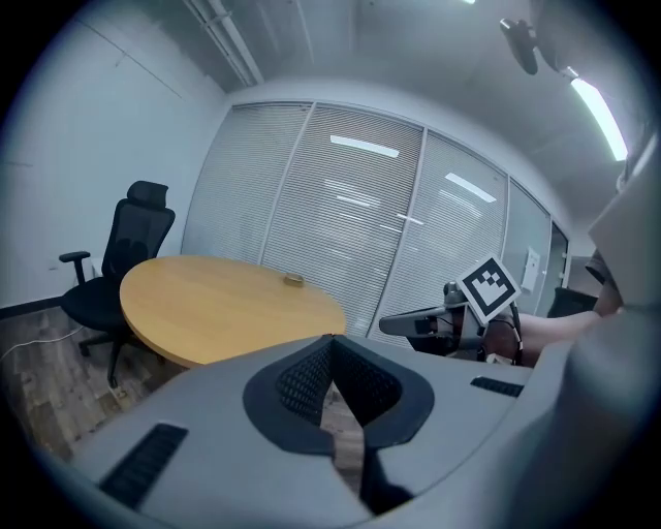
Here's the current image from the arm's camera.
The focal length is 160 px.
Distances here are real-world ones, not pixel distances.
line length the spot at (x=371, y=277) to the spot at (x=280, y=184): 1.2 meters
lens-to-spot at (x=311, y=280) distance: 1.3 meters
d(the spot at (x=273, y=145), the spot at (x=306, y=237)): 1.0 meters
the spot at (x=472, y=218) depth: 1.2 meters
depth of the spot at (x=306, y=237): 1.3 meters
